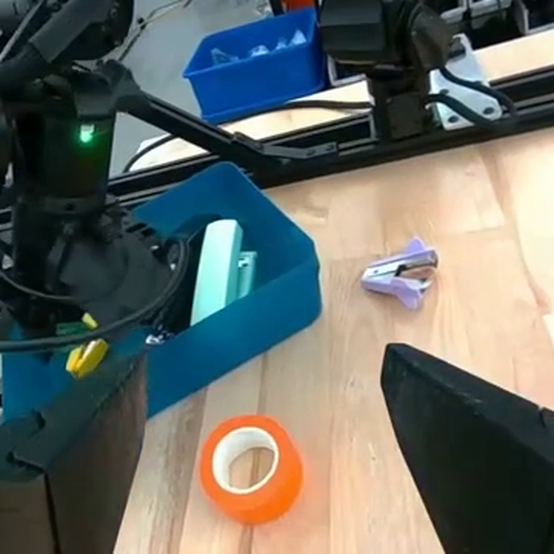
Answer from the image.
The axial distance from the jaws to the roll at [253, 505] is 0.128 m.
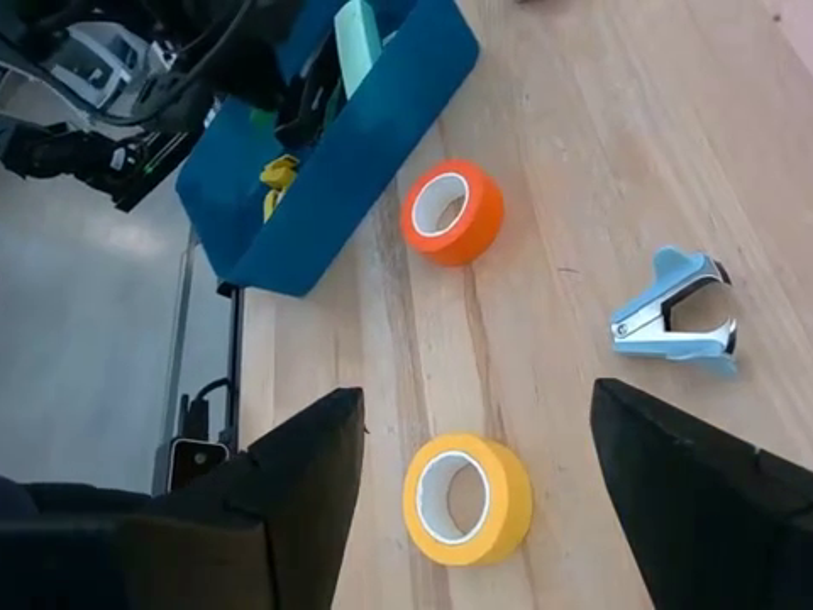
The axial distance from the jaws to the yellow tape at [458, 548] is 0.101 m.
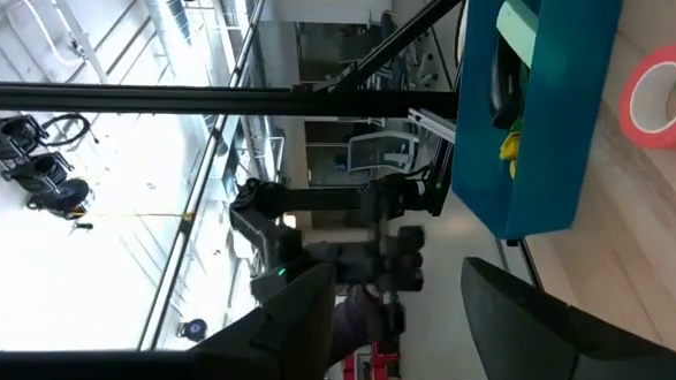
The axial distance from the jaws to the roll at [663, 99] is 0.164 m.
